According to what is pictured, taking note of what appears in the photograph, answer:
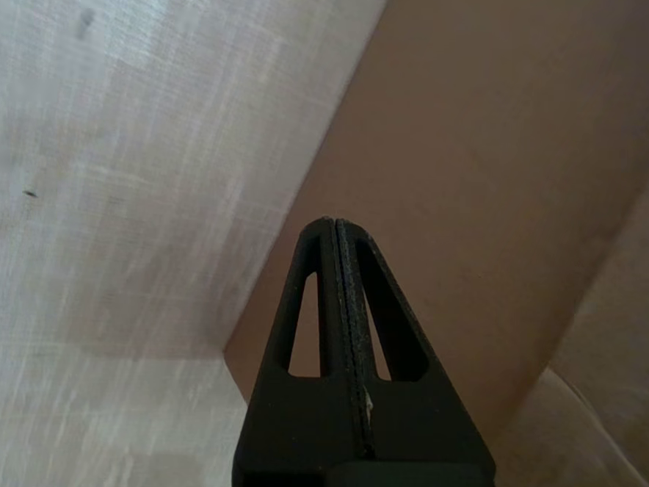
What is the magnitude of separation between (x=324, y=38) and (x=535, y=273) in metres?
0.124

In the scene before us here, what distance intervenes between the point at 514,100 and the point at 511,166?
2.1cm

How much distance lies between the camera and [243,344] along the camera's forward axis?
0.252 metres

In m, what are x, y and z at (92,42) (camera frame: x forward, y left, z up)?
(0.154, 0.077, 0.066)

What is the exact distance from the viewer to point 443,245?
162 mm

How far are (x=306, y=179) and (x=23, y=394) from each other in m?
0.165

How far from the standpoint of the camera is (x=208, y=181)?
20.5 centimetres

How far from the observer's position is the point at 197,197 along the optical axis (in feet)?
0.678

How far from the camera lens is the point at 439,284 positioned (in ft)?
0.526

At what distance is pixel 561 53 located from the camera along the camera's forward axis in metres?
0.146

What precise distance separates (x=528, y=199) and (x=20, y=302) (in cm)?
19.2

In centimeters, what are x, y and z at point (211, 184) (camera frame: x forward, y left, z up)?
(20.7, 5.0, 2.6)

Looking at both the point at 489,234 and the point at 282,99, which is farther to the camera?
the point at 282,99

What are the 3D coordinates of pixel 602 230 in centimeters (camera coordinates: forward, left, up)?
(13.0, -7.3, 0.3)

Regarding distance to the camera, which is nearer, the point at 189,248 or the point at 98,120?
the point at 98,120

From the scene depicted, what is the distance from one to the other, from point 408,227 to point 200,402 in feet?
0.583

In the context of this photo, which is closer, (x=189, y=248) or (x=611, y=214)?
(x=611, y=214)

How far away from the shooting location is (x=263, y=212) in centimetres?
22.8

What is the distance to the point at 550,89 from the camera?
0.146 m

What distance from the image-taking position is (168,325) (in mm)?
236

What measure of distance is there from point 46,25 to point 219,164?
0.080m
